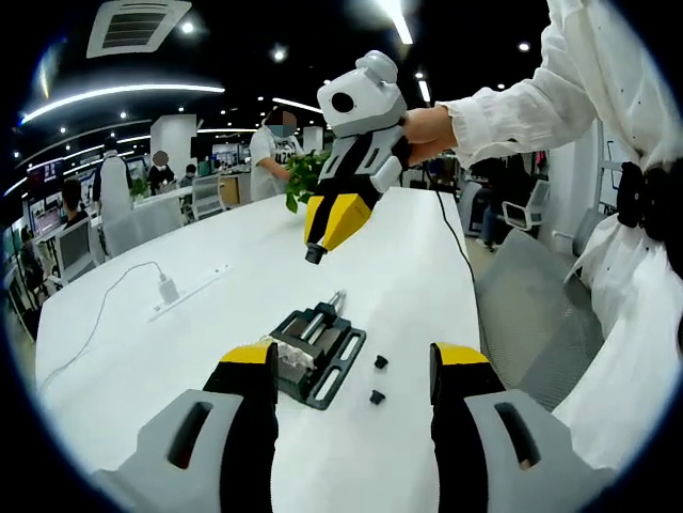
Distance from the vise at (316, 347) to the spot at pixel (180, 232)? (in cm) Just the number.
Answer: 95.1
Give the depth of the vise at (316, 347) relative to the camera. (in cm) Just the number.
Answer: 26.6
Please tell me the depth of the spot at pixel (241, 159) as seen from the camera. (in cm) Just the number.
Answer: 556.0
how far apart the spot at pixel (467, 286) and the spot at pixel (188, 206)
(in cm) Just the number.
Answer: 368.8
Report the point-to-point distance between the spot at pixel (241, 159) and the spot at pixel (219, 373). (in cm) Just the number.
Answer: 679.7
